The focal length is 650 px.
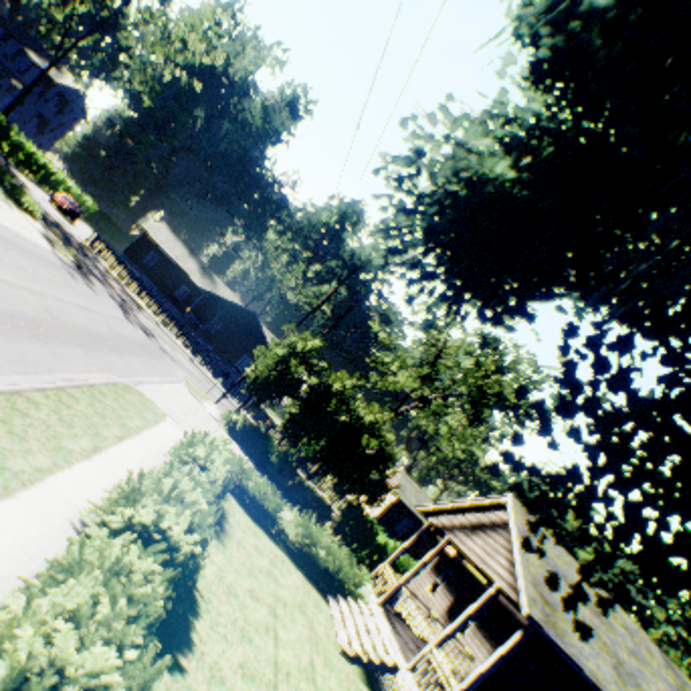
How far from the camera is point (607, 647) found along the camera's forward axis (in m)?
17.6

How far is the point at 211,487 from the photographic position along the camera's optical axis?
15702mm

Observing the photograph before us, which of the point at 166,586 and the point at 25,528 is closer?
the point at 25,528

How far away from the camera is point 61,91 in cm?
7222

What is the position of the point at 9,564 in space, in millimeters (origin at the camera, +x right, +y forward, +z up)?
(-4149, 7274, -2707)

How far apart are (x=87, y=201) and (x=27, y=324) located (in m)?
59.7

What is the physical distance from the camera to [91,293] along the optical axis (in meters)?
31.7

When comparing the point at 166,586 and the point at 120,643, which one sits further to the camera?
the point at 166,586

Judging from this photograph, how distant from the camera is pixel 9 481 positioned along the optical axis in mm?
8848

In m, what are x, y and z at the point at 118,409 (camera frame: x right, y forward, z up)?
(-6.58, 17.66, -1.83)

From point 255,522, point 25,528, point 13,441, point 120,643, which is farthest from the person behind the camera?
point 255,522

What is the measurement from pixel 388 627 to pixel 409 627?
4.95m

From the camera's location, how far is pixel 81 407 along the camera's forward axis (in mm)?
14830

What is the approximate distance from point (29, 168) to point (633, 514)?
2388 inches

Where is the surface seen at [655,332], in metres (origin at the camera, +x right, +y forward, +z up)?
(3.99, 9.49, 0.15)

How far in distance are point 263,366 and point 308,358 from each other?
2.56 meters

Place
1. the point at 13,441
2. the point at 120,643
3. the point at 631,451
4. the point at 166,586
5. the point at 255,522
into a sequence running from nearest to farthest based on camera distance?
1. the point at 120,643
2. the point at 631,451
3. the point at 166,586
4. the point at 13,441
5. the point at 255,522

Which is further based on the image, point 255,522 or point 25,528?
point 255,522

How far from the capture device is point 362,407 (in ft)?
121

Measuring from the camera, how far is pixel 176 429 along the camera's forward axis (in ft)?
74.1

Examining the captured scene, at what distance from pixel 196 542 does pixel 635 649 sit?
47.8 feet

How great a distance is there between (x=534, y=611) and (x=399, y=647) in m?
6.32

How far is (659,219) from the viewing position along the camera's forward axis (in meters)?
4.95
